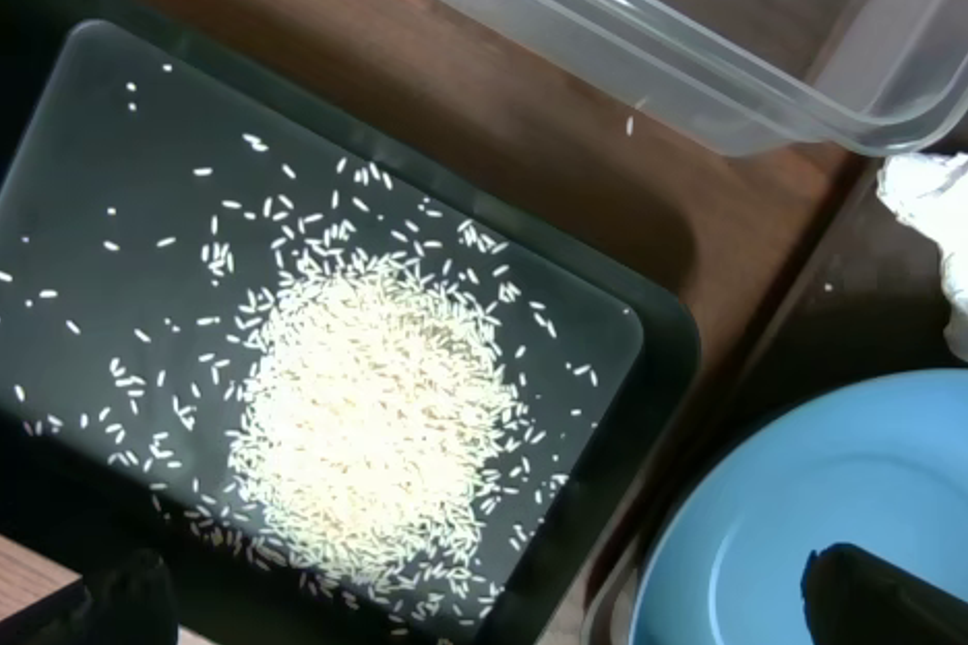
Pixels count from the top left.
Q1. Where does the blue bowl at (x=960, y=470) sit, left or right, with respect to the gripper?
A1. Right, no doubt.

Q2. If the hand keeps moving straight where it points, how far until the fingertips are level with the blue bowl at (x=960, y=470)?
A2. 0.140m.

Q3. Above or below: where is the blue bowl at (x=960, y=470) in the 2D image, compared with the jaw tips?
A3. In the 2D image, the blue bowl at (x=960, y=470) is above the jaw tips.

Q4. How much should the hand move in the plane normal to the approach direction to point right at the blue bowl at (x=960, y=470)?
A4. You'd move 0.185m to the right and 0.084m down.

